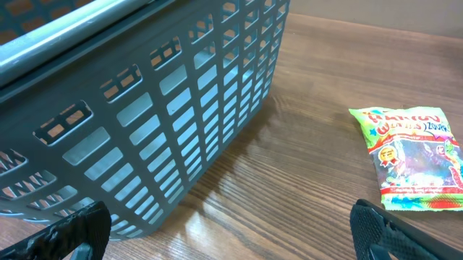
What's the horizontal offset of the grey moulded-plastic basket seen at (181, 108) from the tool tip in this view, in cm? No need to be exact.
4 centimetres to the left.
How far in front of the tool tip does the grey moulded-plastic basket seen at (181, 108) sit along the gripper's axis, ignoring sideways offset, in cm? No need to be exact.
11 centimetres.
